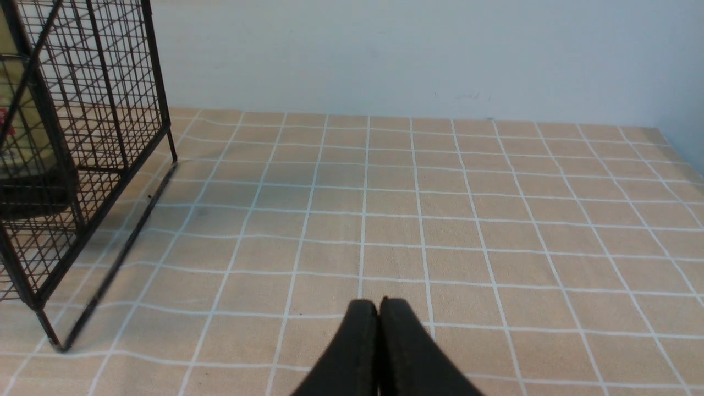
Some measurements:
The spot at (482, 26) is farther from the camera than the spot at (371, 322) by 0.418 m.
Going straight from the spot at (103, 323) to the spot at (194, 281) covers 0.060 m.
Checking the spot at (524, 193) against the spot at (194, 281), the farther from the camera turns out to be the spot at (524, 193).
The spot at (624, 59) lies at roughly 0.541 m from the camera.
